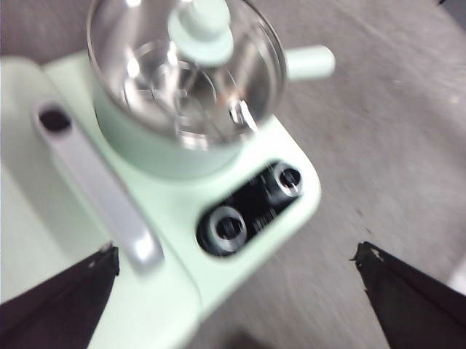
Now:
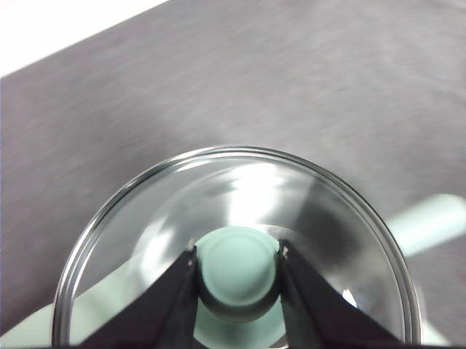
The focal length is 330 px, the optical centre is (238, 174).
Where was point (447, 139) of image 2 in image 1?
[340, 48]
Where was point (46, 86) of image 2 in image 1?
out of view
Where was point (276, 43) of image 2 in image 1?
out of view
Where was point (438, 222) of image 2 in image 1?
[314, 61]
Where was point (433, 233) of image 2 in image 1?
[309, 68]
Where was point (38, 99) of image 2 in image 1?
out of view
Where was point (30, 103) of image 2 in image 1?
out of view
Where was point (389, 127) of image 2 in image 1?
[300, 29]
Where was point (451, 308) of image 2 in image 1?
[318, 155]
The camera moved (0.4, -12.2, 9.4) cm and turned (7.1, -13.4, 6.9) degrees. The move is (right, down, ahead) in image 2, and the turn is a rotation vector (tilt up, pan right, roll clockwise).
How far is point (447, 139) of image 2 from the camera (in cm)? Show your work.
Match in image 1: (340, 48)
Lens distortion: small
Without the rotation = (340, 48) rotated by (-7.1, 13.4, -6.9) degrees = (411, 66)
Disparity in y = 66 - 139 = -73 px
Pixels from centre = 66 - 174 = -108 px
Depth = (focal length · move down - pixels from centre · move ahead) / disparity = (330 · (-12.2) - (-108) · 9.4) / (-73) = (-4026 - (-1015.2)) / (-73) = -3010.8 / (-73) = 41.2 cm
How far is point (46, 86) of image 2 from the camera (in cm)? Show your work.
Match in image 1: out of view, so can't triangulate
Estimated depth ≈ 41.4 cm
